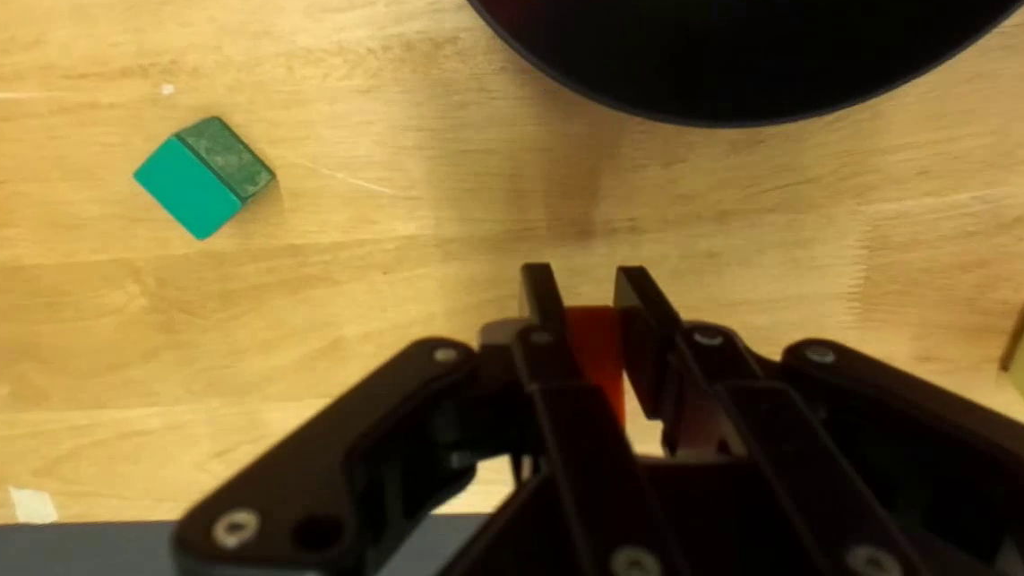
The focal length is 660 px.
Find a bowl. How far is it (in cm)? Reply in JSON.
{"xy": [744, 74], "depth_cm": 18.3}
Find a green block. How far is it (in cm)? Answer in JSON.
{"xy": [202, 177], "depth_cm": 22.4}
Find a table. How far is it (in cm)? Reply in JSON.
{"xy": [330, 335], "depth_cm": 28.6}
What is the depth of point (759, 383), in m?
0.10
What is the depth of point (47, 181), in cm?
26.8
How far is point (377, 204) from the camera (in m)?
0.26
